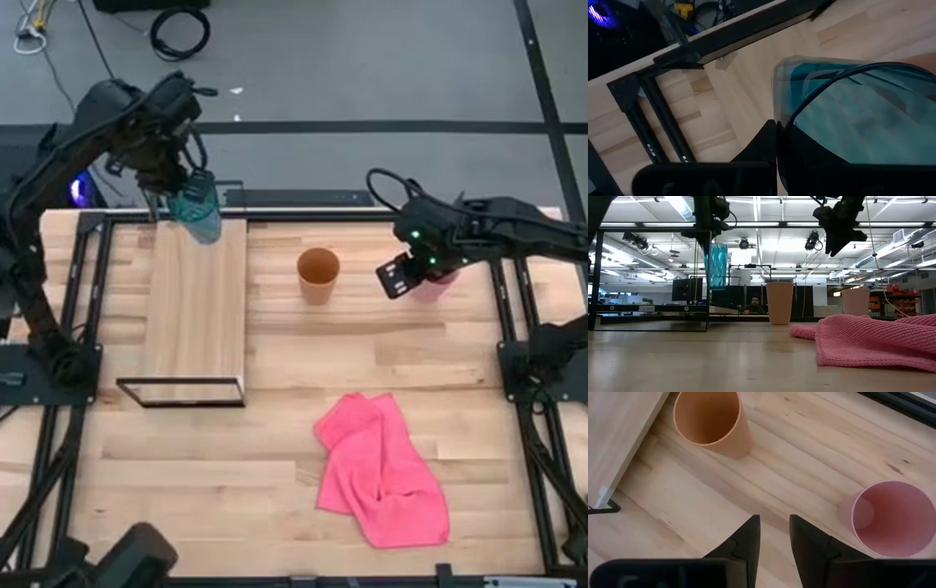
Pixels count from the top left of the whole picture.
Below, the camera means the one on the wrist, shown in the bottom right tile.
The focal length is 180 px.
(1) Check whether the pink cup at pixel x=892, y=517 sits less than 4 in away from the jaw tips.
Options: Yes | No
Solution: No
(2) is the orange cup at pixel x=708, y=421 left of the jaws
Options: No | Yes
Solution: Yes
